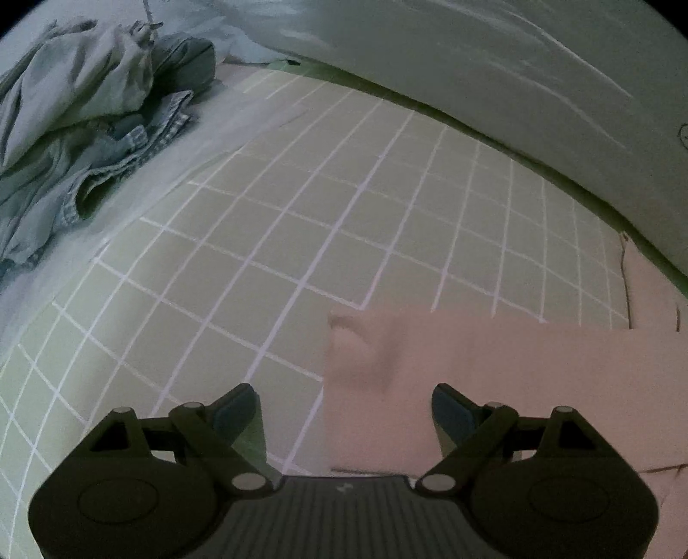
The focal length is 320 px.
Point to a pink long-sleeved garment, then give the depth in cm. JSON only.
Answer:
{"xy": [495, 370], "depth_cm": 16.7}

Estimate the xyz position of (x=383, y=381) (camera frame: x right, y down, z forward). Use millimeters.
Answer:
(21, 41, 161)

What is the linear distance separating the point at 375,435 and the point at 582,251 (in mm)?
231

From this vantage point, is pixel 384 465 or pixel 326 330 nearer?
pixel 384 465

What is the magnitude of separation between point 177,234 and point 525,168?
0.315 m

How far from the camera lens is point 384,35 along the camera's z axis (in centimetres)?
21.8

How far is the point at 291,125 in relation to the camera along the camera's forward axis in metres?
0.264

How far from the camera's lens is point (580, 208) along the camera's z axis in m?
0.245

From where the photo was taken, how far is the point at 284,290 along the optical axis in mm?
183

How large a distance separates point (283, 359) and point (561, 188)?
30.7cm

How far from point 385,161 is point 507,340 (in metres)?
0.167

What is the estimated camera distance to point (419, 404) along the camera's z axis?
0.156m

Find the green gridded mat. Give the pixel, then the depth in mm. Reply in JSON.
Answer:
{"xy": [301, 241], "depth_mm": 200}

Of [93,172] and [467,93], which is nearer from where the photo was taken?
[93,172]

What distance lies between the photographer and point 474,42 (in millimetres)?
181

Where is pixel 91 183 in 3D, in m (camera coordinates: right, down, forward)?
(-0.209, -0.099, 0.192)

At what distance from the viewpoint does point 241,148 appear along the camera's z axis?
0.244 meters

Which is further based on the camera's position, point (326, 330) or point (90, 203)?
point (90, 203)

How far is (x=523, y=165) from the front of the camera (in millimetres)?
264
